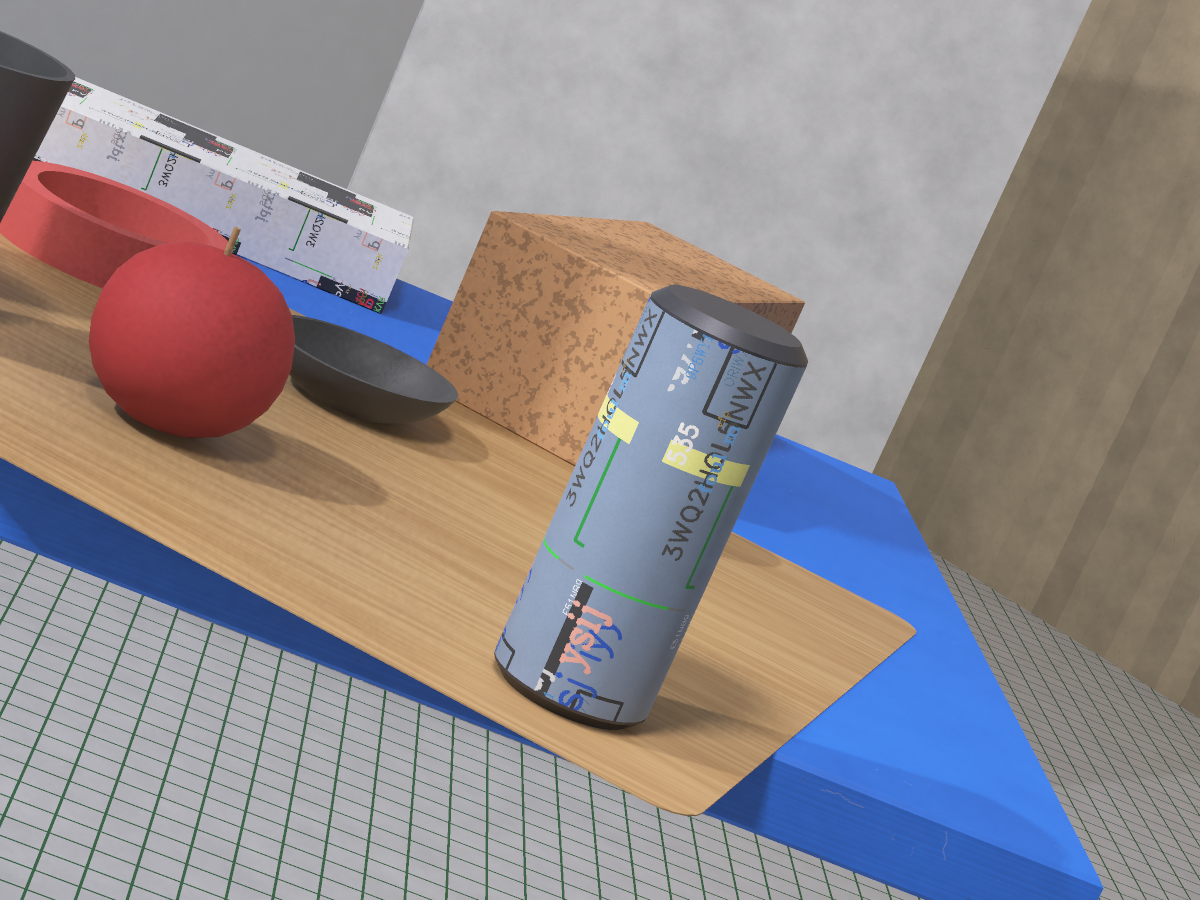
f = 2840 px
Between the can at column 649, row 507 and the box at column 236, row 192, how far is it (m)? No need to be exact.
Approximately 0.5 m.

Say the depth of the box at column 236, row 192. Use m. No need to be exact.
Approximately 1.3 m.

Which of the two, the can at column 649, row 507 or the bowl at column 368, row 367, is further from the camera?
The bowl.

